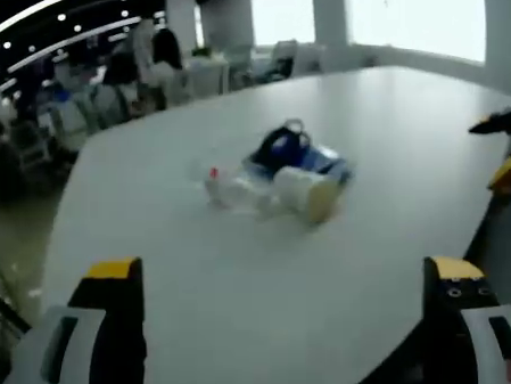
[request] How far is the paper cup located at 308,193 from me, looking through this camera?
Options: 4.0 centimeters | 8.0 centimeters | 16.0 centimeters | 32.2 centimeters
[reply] 32.2 centimeters
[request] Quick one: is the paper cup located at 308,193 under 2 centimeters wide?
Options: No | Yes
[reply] No
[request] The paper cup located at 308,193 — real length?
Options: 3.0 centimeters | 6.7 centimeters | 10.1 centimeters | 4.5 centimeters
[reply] 10.1 centimeters
